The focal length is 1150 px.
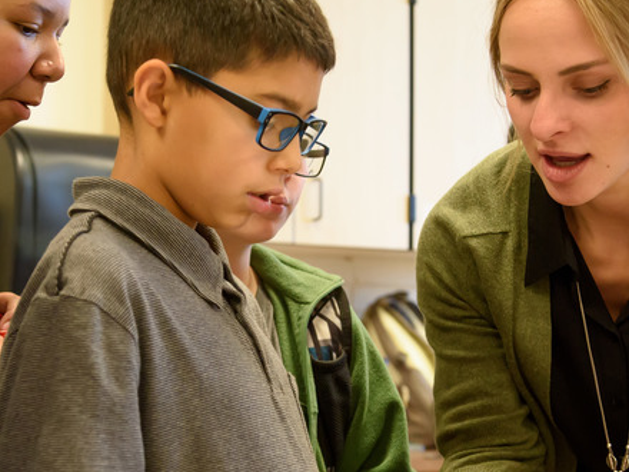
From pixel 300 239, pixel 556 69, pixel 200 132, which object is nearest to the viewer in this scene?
pixel 200 132

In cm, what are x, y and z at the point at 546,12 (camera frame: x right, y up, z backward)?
(25, 24, -123)

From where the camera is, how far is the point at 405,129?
3.17 metres

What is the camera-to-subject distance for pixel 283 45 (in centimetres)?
109

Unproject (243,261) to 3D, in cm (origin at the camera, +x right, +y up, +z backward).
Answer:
(-8, -3, -133)

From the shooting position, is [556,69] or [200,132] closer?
[200,132]

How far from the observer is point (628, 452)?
1366mm

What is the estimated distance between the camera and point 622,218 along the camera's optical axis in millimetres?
1427

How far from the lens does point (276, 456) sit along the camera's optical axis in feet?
3.14

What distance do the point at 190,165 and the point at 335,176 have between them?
6.54 feet

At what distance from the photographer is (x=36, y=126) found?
2.63 metres

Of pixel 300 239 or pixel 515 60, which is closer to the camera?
pixel 515 60

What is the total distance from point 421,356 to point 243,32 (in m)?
2.04

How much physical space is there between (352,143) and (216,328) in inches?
82.6

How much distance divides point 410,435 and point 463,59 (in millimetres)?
1104

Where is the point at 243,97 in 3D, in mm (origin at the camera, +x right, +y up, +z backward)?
(-64, 125, -1039)

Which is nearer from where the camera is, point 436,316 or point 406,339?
point 436,316

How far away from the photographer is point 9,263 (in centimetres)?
237

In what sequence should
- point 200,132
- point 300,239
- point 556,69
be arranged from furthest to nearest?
point 300,239, point 556,69, point 200,132

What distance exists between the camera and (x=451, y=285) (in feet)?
4.66

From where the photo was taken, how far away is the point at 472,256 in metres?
1.41

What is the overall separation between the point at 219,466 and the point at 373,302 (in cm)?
238

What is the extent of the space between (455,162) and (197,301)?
2372mm
